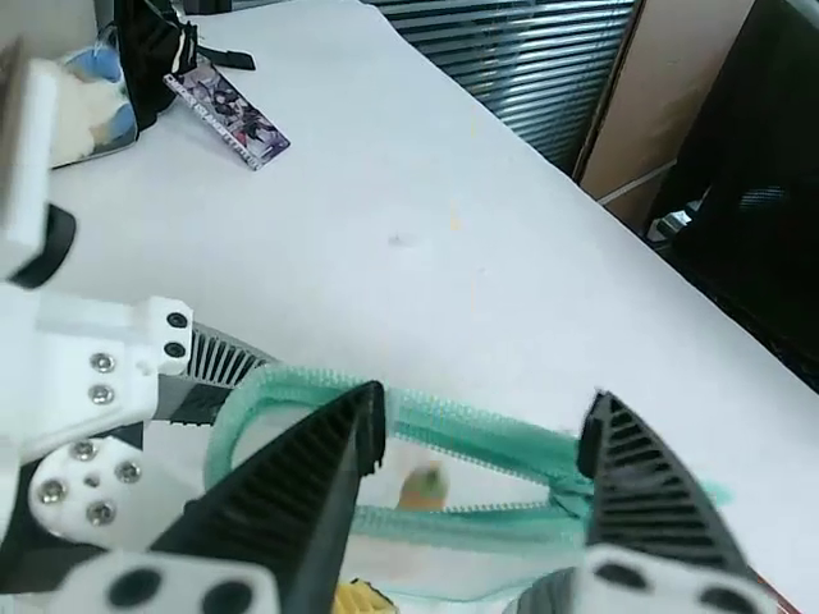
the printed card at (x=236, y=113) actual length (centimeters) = 9.6
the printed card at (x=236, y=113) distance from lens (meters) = 0.485
